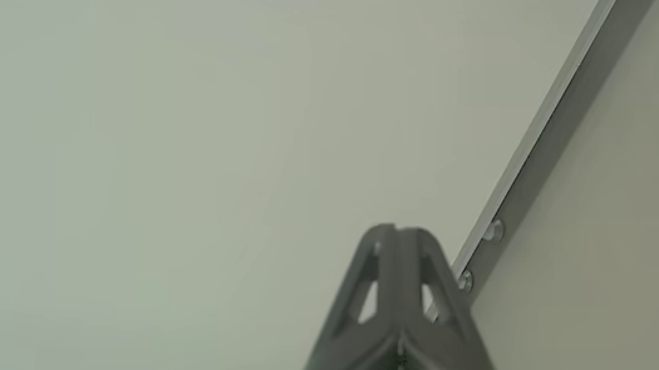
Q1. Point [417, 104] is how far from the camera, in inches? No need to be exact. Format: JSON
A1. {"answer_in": 27}

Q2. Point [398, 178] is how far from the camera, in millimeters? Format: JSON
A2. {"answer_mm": 734}

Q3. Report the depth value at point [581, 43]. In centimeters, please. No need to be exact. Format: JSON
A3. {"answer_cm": 66}

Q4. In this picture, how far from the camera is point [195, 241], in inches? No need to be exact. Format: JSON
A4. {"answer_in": 30}

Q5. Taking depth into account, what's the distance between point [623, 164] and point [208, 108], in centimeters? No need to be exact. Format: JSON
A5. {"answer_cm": 45}

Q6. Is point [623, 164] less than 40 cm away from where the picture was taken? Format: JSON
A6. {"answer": false}

